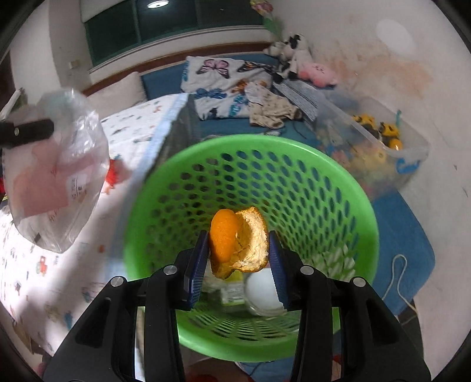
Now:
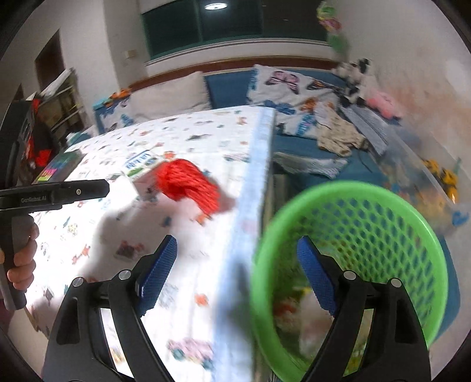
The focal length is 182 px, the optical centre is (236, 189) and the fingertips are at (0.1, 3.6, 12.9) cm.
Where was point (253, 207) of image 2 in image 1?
[143, 173]
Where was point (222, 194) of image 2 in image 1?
[123, 168]
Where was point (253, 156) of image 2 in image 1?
[155, 135]
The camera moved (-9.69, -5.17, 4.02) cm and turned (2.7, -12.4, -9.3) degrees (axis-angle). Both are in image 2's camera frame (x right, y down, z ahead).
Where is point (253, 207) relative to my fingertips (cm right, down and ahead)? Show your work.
In image 1: (143, 173)
Lens distortion: too large to triangulate
Depth: about 22.3 cm
Right of the camera = (x - centre x) * depth / focal length = (253 - 236) * 22.3 / 182 = 2.1 cm
Down from the camera = (y - centre y) * depth / focal length = (207 - 189) * 22.3 / 182 = 2.2 cm
Offset = (right, down, depth) - fingertips = (2.1, 2.2, 22.3) - (0.1, 3.6, 12.9) = (2.0, -1.4, 9.4) cm
Would closing now pinch that exact spot? no
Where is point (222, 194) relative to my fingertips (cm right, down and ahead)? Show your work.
In image 1: (123, 168)
Lens distortion: too large to triangulate
Depth: about 25.0 cm
Right of the camera = (x - centre x) * depth / focal length = (222 - 236) * 25.0 / 182 = -1.9 cm
Down from the camera = (y - centre y) * depth / focal length = (194 - 189) * 25.0 / 182 = 0.7 cm
Offset = (right, down, depth) - fingertips = (-1.9, 0.7, 25.0) - (0.1, 3.6, 12.9) = (-2.0, -2.9, 12.1) cm
Would closing now pinch that exact spot? no
